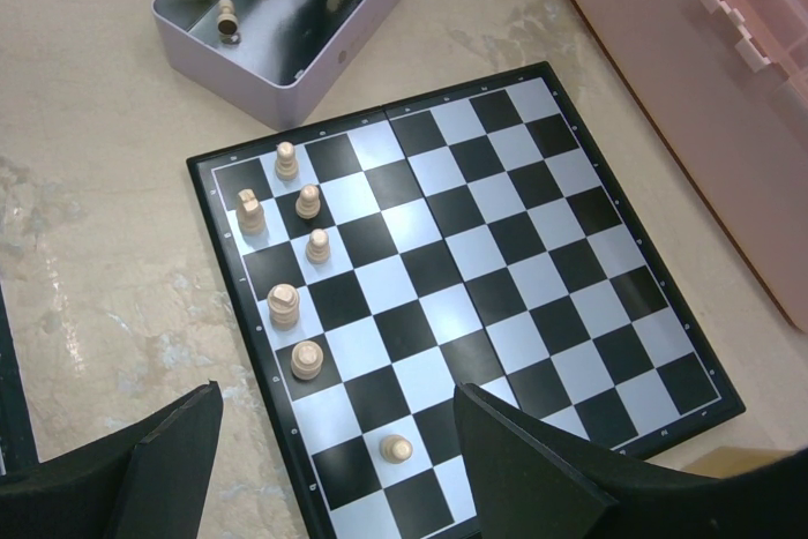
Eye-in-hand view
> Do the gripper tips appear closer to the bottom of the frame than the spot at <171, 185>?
Yes.
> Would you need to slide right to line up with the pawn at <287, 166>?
No.
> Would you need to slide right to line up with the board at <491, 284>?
Yes.
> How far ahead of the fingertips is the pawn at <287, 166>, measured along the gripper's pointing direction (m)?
I'd say 0.203m.
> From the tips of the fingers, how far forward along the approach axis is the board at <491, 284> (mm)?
Looks like 149mm.
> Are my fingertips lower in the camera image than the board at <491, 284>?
Yes.
